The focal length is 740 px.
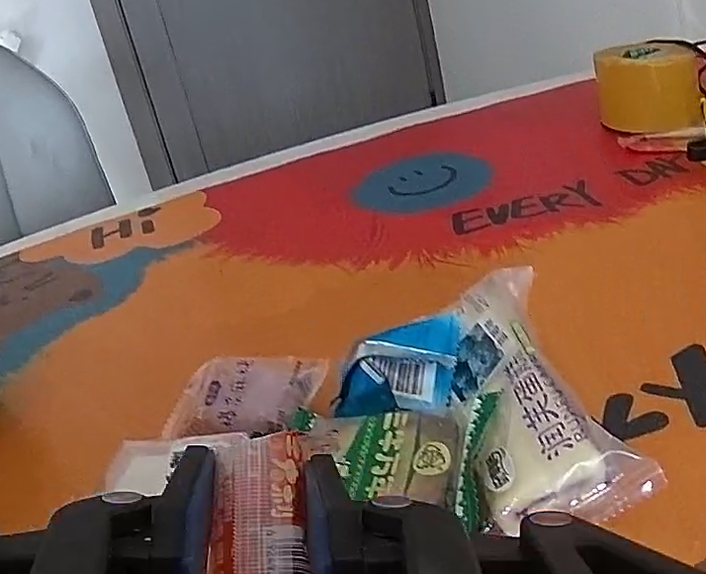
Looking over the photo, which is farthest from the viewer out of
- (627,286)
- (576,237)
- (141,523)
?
(576,237)

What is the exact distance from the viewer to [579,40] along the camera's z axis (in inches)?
49.06

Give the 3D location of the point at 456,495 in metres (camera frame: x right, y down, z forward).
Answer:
(0.034, 0.065, 0.227)

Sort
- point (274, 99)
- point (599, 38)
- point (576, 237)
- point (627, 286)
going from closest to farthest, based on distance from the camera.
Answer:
point (627, 286)
point (576, 237)
point (599, 38)
point (274, 99)

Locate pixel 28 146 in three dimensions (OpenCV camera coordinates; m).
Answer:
(-0.432, -0.190, 0.912)

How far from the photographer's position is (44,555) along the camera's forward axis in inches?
2.97

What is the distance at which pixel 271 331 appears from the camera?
36.9cm

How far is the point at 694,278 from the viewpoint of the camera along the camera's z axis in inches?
13.22

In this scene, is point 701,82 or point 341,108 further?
point 341,108

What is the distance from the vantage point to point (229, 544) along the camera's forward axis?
4.57 inches

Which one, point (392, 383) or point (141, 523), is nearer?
point (141, 523)

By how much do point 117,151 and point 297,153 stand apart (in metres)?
1.462

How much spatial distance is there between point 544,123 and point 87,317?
0.353 meters

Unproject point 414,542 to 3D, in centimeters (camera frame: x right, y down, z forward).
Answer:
(0.8, 3.2, 8.9)

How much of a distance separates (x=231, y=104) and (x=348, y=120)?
33.3 cm

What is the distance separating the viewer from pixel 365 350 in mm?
282

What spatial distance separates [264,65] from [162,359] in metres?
1.663

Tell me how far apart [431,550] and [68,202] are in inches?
37.22

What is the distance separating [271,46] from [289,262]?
159.0cm

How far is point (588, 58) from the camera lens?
1241 millimetres

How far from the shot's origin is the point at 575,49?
4.177 ft

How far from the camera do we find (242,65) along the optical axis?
1883mm
